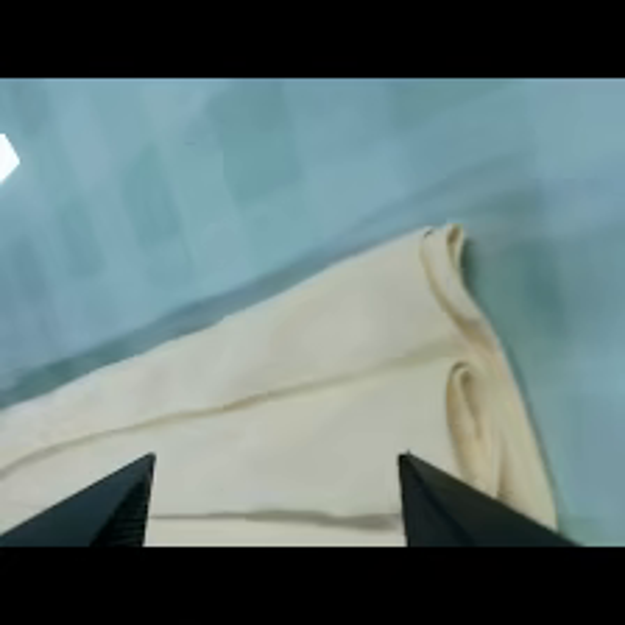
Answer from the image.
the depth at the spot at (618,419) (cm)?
Close to 18.0 cm.
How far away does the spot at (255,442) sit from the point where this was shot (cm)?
Its depth is about 29.3 cm.
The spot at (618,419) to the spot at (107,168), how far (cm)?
Estimated: 25.4 cm.
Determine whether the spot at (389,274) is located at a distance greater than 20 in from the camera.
No
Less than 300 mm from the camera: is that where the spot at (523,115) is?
Yes
